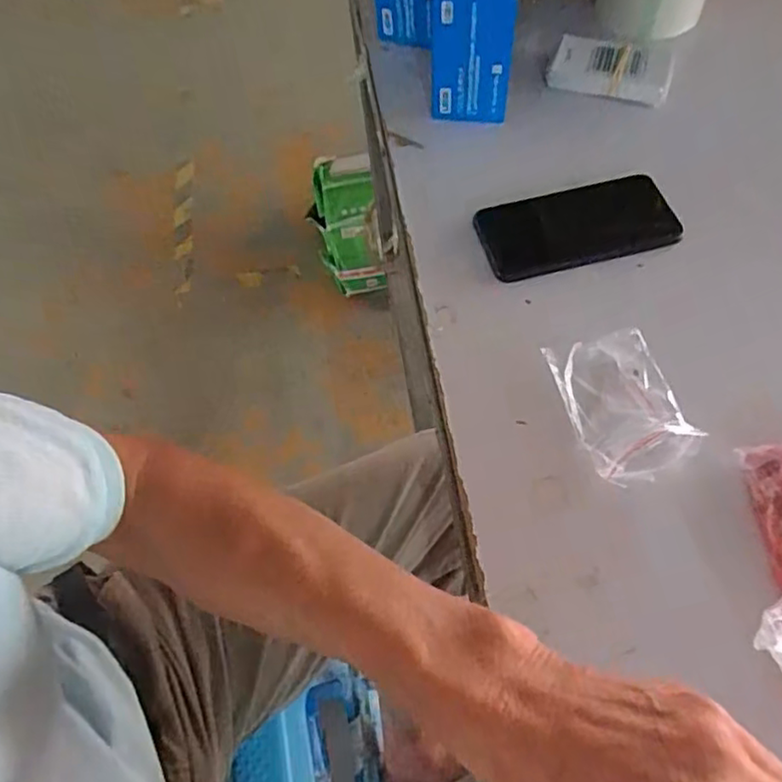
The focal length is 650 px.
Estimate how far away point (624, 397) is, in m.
0.436
